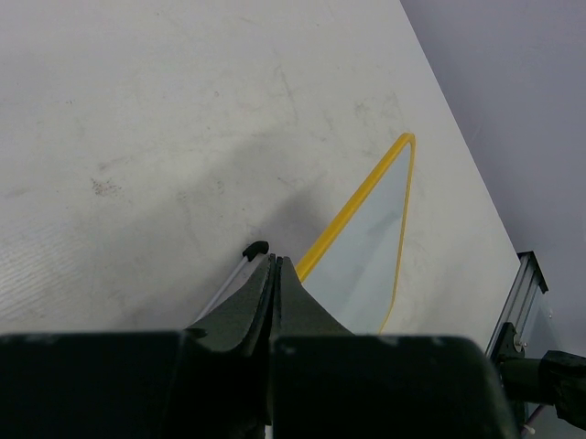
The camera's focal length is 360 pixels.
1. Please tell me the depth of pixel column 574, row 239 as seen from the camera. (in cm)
~68.1 centimeters
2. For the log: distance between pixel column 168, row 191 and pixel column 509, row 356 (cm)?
~58.1 centimeters
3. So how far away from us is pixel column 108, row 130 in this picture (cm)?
~26.5 centimeters
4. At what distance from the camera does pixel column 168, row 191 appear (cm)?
~28.5 centimeters
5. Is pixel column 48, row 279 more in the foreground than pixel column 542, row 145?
yep
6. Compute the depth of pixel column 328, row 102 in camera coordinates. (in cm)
~43.9 centimeters
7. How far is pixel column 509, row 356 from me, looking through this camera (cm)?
~57.0 centimeters
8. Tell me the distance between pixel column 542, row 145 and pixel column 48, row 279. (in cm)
~76.3 centimeters
